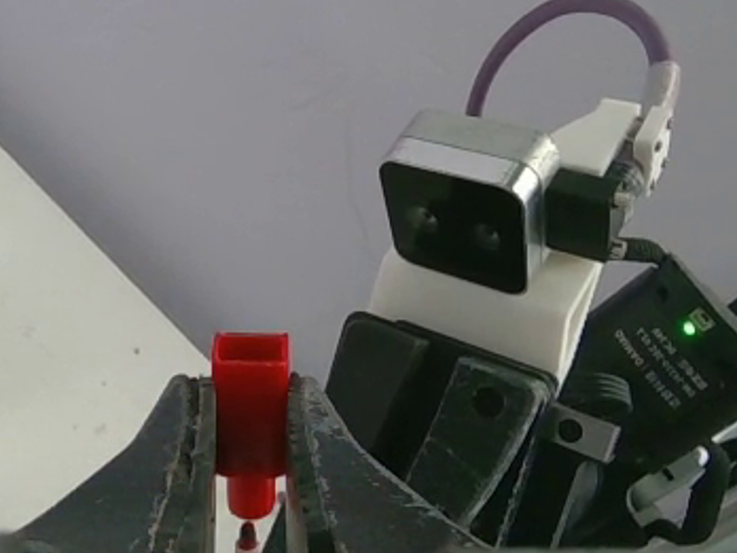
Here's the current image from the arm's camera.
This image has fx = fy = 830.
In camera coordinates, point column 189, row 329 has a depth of 0.818 m.
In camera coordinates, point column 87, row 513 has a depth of 0.081 m.
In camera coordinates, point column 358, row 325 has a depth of 0.229 m.
